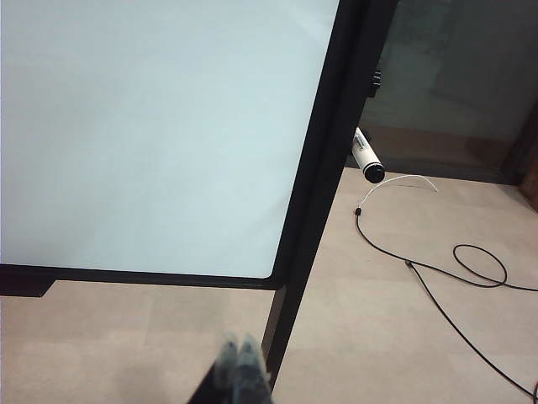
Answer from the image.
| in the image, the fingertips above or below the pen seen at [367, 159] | below |
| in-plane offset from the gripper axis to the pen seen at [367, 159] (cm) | 7.8 to the right and 4.7 down |
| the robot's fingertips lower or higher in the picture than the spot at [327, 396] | higher |
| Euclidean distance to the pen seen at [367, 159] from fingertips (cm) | 22.9 |
